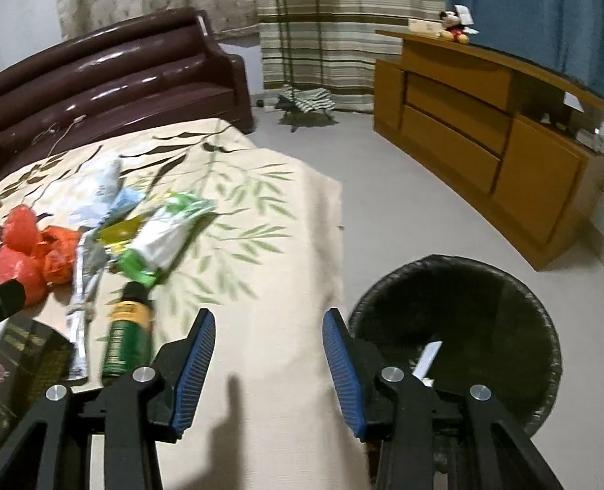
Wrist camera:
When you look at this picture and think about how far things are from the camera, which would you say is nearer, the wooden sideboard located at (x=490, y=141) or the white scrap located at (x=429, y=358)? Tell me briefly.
The white scrap is closest.
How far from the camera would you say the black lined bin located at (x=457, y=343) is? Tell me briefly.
Roughly 35.9 cm from the viewpoint.
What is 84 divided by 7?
84 divided by 7 is 12.
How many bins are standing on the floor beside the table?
One bin
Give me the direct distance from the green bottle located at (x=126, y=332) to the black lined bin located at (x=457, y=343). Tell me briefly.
That's roughly 38.7 cm.
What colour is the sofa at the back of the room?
Dark maroon-brown
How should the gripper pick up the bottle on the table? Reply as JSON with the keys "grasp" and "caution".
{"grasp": "Close the fingers around the sides of the bottle's body", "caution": "Grip gently and avoid knocking the nearby packets"}
